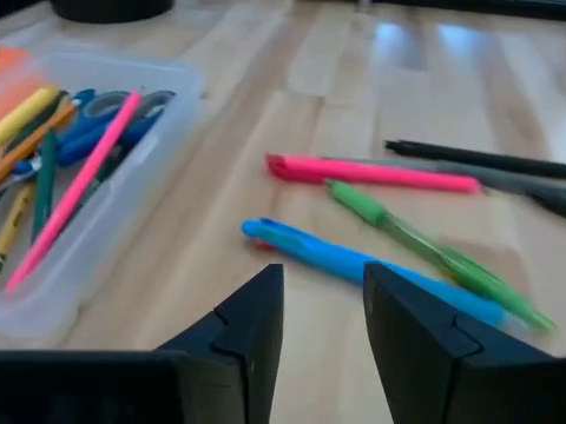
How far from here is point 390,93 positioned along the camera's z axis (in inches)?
13.54

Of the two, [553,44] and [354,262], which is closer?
[354,262]

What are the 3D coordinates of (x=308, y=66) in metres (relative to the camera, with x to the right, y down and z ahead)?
(0.025, -0.145, 0.381)

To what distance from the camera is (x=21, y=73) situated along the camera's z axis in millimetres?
283

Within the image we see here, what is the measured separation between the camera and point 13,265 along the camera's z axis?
190 mm

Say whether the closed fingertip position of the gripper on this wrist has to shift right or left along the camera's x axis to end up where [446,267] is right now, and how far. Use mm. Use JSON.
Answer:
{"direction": "right", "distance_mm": 74}

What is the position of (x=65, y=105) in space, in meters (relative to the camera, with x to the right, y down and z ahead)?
(-0.160, -0.078, 0.283)

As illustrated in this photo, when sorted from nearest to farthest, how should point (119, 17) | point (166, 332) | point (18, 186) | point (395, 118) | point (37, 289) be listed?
point (37, 289)
point (166, 332)
point (18, 186)
point (395, 118)
point (119, 17)

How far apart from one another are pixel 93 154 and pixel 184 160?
57mm

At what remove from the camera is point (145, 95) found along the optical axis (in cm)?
28.4

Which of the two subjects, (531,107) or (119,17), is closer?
(531,107)

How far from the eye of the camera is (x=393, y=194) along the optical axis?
244 mm

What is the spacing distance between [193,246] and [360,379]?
108mm

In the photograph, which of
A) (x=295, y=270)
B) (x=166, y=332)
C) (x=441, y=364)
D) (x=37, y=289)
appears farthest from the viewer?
(x=295, y=270)

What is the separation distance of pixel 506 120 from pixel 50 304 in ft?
1.133

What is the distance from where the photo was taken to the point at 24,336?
0.543 ft

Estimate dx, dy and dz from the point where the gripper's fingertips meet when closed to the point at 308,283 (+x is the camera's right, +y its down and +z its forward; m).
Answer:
(0.001, 0.016, 0.084)

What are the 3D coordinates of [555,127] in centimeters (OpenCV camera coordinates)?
(22.7, -7.0, 31.1)

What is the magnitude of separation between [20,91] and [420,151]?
293 mm

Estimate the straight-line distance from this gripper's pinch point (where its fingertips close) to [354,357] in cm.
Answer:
7.3

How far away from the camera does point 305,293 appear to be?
0.618ft

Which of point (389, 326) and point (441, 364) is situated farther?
point (389, 326)

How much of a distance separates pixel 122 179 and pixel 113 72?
0.153 meters

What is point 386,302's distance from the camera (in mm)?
85

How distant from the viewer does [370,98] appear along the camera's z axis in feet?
1.106

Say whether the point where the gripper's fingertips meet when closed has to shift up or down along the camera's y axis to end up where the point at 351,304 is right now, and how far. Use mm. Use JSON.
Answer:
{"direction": "down", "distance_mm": 25}

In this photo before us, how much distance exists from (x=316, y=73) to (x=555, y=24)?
0.383m
